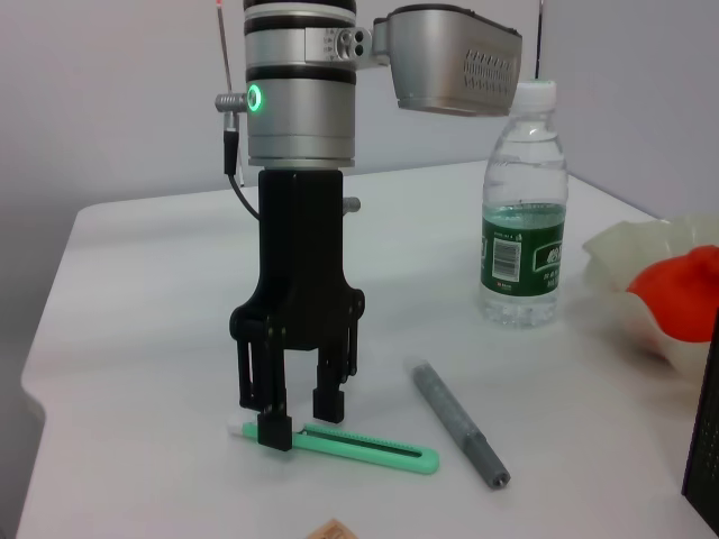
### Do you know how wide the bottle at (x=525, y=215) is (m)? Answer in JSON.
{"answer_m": 0.059}

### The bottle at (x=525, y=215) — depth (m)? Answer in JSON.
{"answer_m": 0.485}

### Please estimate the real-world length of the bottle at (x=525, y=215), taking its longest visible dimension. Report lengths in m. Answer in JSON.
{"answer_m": 0.180}

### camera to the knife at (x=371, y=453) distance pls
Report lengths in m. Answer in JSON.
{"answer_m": 0.384}

